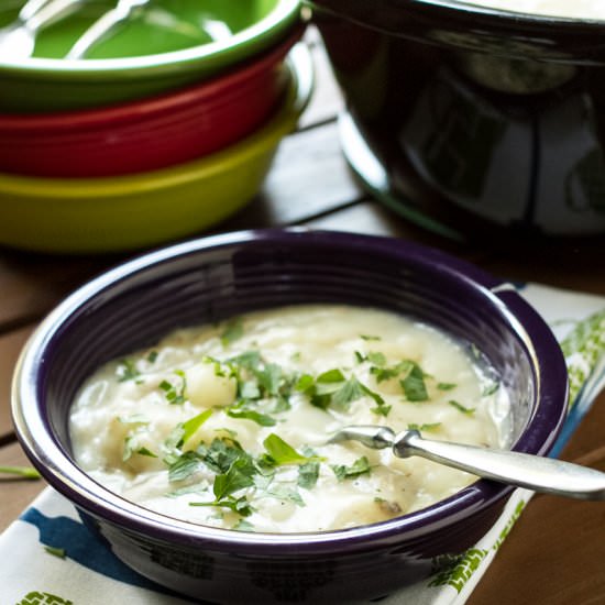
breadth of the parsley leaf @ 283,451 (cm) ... 0.7
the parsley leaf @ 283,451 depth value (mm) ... 504
